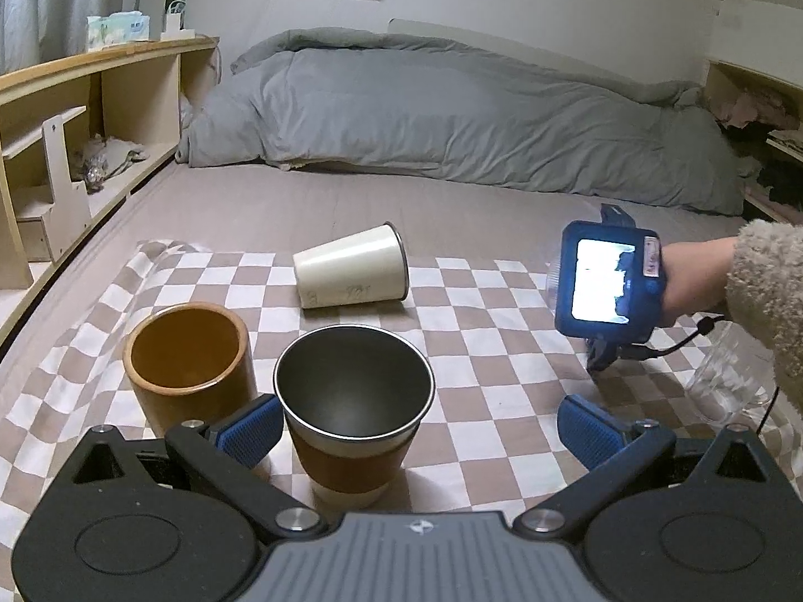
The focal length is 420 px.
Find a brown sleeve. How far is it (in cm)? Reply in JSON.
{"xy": [354, 459], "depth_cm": 19.6}
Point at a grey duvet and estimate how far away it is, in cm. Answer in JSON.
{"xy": [449, 118], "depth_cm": 100.6}
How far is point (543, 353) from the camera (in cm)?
40.9
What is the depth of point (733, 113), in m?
1.24
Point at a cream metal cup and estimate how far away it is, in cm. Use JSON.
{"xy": [352, 269], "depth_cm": 39.2}
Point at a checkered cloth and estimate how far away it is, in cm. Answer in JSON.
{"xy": [505, 341], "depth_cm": 41.8}
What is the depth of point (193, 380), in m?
0.23
